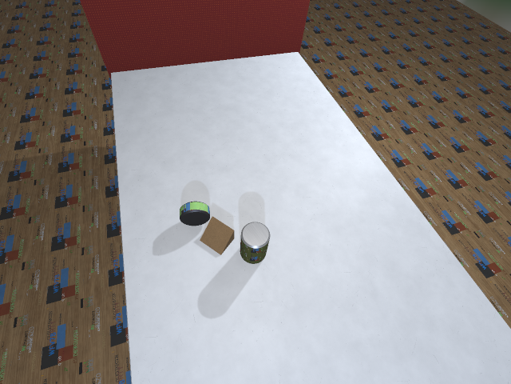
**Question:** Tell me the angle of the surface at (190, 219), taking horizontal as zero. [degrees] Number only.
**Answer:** 90

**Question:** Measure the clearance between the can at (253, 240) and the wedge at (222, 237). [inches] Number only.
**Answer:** 1.2

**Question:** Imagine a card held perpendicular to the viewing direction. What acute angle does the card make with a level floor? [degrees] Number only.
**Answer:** 36

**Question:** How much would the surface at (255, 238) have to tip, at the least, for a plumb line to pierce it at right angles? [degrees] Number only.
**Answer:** 0

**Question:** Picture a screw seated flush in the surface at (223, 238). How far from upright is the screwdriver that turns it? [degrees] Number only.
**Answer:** 40

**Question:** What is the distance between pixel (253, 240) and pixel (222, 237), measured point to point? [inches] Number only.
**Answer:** 4.9

